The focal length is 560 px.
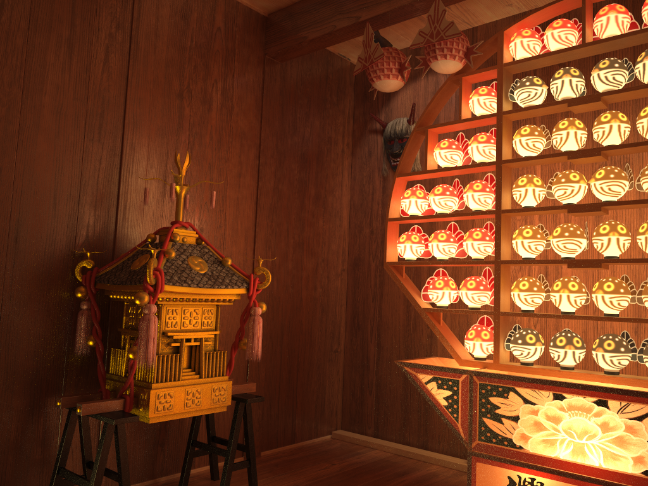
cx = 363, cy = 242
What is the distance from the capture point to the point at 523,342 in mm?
2305

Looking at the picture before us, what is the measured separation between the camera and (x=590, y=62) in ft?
9.46

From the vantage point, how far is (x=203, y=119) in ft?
9.57

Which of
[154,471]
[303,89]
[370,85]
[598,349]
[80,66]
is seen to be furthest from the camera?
[370,85]

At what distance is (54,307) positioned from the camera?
91.2 inches

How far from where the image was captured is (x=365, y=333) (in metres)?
3.63

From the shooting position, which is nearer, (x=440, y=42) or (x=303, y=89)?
(x=440, y=42)

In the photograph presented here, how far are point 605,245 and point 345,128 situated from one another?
2.12 meters

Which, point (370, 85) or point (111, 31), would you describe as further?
point (370, 85)

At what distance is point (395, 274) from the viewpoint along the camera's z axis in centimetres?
276

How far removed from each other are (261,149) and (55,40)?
45.5 inches

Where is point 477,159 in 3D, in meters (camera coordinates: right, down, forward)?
(0.52, -0.38, 2.56)

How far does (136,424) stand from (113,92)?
1.53m

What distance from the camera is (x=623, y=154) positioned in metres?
2.22

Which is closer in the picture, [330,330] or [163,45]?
[163,45]

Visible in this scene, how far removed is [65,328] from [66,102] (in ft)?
3.14

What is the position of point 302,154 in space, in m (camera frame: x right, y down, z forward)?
(-0.38, -0.55, 3.48)

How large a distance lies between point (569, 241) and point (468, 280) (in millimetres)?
477

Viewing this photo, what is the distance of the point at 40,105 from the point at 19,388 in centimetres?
114

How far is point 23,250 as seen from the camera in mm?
2233

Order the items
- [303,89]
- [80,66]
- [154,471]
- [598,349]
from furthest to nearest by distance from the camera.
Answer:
[303,89] > [154,471] > [80,66] > [598,349]

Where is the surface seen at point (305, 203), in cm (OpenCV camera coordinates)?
(-36, -25, 348)

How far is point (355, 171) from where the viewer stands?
150 inches
